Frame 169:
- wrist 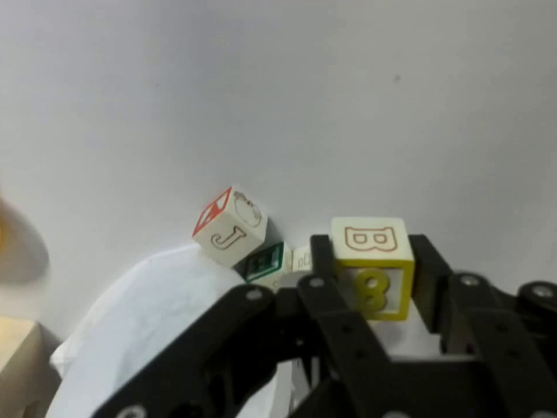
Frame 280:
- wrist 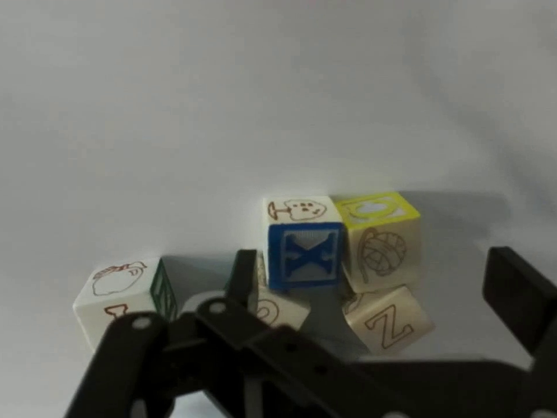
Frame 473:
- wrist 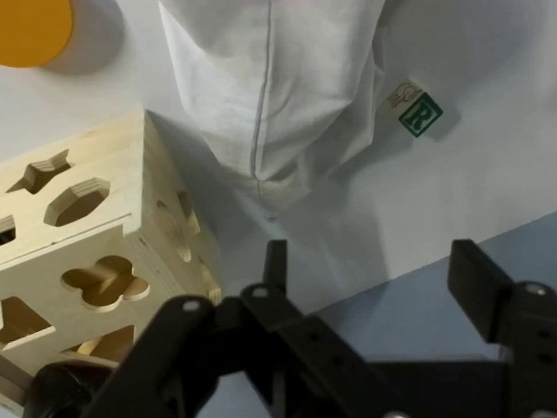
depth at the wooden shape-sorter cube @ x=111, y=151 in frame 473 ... 28 cm
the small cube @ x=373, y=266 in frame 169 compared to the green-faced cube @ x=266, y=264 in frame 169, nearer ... The small cube
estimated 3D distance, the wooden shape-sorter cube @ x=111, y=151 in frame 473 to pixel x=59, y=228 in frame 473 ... 7 cm
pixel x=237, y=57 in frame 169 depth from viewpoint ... 22 cm
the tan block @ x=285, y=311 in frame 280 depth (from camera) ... 18 cm
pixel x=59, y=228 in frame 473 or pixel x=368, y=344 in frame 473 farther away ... Pixel x=368, y=344 in frame 473
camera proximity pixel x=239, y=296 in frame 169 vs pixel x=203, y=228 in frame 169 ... Pixel x=239, y=296 in frame 169
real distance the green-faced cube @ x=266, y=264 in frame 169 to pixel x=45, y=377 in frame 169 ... 23 cm
